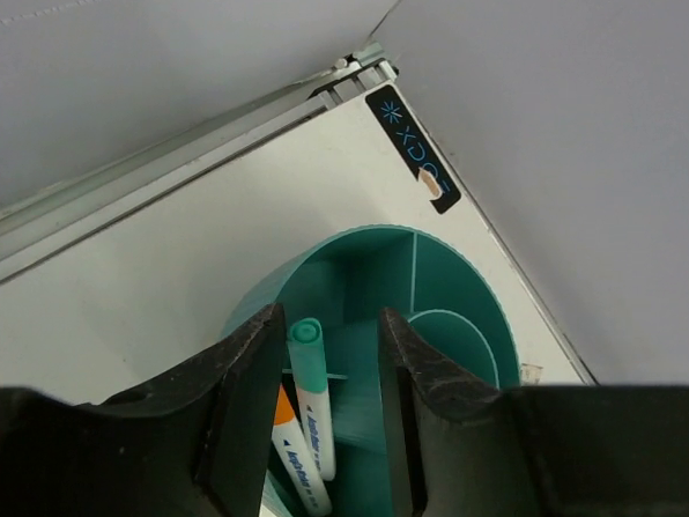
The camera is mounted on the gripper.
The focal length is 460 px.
Prompt: From where this photo was taken, how far away is the surface at (155, 359)?
Response: roughly 24cm

Prompt: Figure out whether the surface at (407, 122) or the surface at (49, 253) is nearer the camera.
Response: the surface at (49, 253)

Prompt: Which one is closer up, the surface at (111, 516) or the surface at (345, 390)?
Response: the surface at (111, 516)

Prompt: Quick one: depth of the surface at (296, 370)?
Response: roughly 16cm

Prompt: How far from the surface at (155, 359) is the surface at (111, 516)?
Response: roughly 21cm

